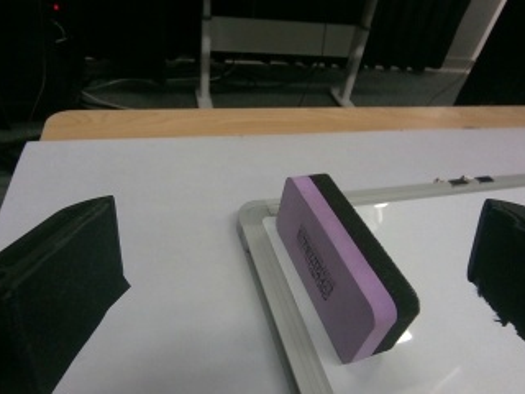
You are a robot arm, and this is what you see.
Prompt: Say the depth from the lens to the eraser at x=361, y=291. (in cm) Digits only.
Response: 17.0

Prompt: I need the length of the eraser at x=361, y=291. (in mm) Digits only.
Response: 110

